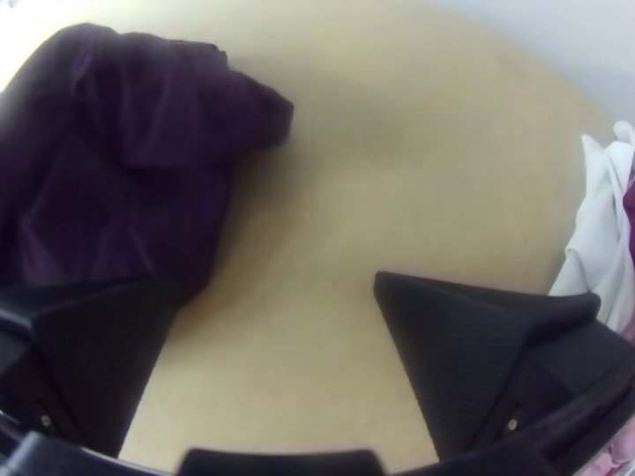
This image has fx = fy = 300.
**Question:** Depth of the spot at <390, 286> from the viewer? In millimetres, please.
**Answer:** Roughly 99 millimetres.

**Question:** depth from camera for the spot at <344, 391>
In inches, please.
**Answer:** Roughly 5.5 inches.

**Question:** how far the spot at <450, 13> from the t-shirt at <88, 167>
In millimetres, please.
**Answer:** Straight line: 310 millimetres.

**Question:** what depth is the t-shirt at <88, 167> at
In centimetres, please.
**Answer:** The camera is 9.1 centimetres from the t-shirt at <88, 167>.

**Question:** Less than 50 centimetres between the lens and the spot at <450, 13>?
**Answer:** yes

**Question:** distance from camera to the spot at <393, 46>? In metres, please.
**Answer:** Roughly 0.190 metres from the viewpoint.

